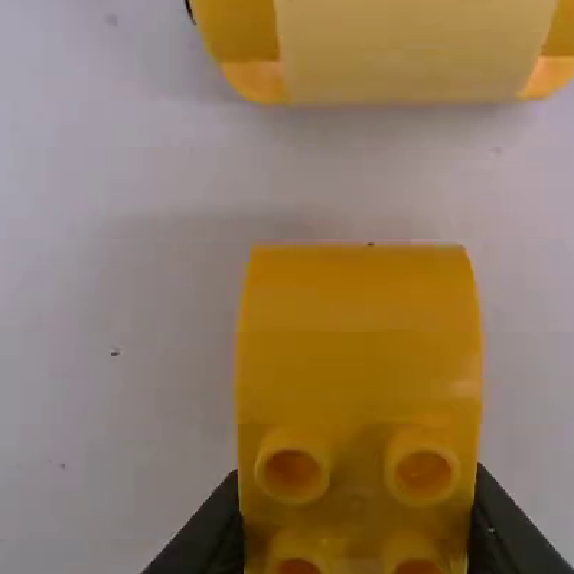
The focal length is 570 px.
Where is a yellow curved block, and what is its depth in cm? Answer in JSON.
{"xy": [359, 339], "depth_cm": 7.6}
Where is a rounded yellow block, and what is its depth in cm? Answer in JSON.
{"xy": [305, 19], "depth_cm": 6.7}
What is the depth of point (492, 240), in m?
0.107
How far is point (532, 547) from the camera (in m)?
0.065
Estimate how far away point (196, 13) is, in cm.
7.5
